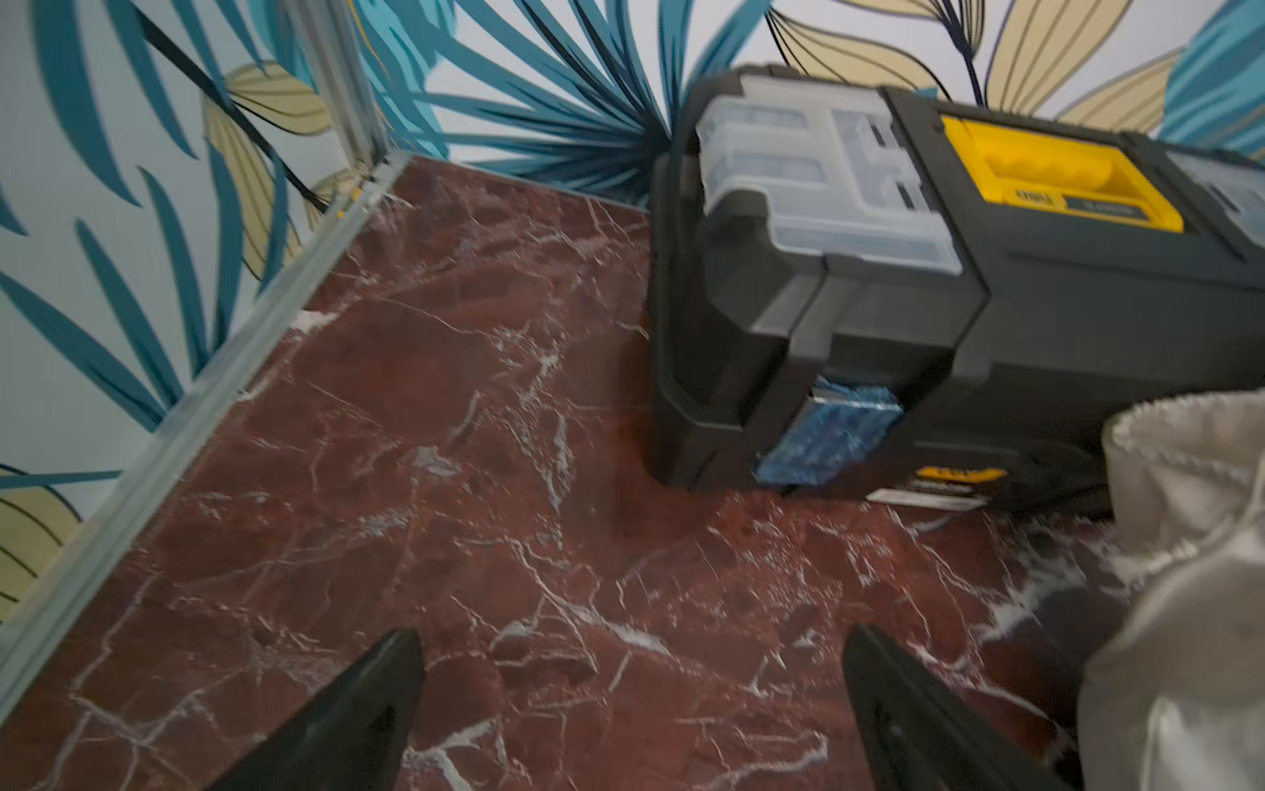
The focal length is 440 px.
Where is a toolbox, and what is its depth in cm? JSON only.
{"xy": [1060, 308], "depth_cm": 18.4}
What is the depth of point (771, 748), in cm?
24.5
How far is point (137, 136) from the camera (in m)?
0.278
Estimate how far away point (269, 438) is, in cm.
28.8
